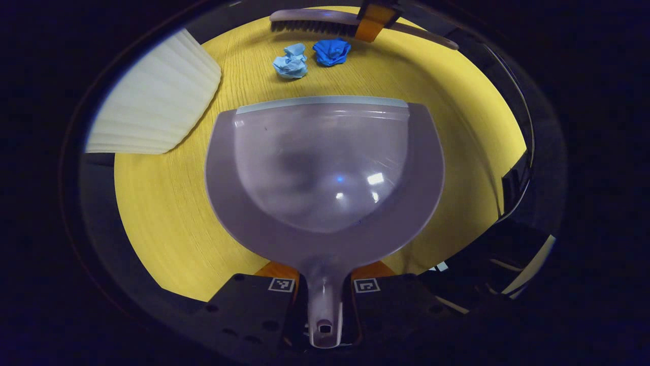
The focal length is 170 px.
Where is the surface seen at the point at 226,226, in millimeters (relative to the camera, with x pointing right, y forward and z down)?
(-75, 104, 36)

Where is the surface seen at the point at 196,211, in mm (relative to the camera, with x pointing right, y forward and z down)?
(-163, 158, 38)

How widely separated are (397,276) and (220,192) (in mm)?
149

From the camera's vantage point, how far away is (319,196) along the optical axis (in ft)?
0.478

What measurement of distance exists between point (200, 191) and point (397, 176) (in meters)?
0.224

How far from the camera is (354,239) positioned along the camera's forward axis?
0.404 ft

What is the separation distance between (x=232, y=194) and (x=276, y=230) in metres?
0.053

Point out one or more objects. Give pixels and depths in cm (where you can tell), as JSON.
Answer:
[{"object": "broom", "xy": [315, 22]}, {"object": "dustpan", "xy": [325, 173], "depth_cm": 14.7}, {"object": "white ribbed garbage bin", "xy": [152, 107]}, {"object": "light blue paper ball", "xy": [291, 61]}, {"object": "yellow desk", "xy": [162, 213]}, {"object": "dark blue paper ball", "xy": [331, 51]}]

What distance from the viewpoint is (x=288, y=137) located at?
145mm

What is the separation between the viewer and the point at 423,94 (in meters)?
0.159

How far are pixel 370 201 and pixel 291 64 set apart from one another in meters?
0.177

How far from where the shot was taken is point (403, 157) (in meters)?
0.144

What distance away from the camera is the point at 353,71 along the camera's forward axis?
0.518 feet

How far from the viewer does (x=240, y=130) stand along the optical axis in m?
0.143

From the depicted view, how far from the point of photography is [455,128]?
160 mm
